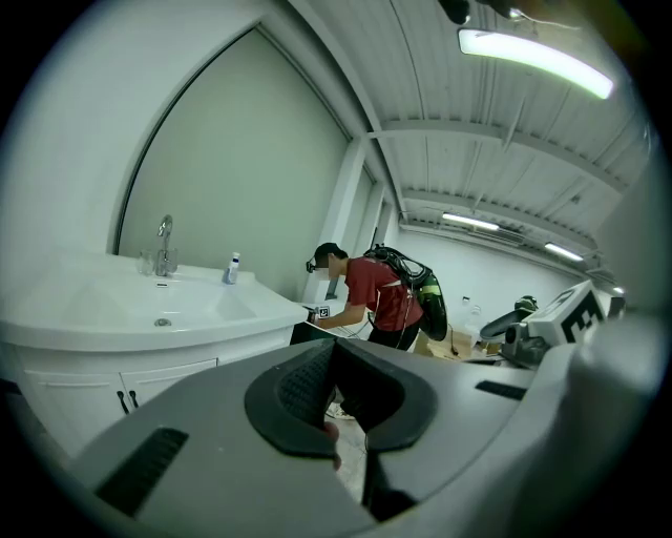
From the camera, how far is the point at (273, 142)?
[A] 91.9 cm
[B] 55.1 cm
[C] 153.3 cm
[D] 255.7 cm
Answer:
A
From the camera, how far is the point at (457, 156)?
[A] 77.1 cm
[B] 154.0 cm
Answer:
B
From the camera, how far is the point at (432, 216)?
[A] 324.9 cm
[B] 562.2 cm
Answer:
A
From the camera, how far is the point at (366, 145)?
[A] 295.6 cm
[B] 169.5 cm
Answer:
B
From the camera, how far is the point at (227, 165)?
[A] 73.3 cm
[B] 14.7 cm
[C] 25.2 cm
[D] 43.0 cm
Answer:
A
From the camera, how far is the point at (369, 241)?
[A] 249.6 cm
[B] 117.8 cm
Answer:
A
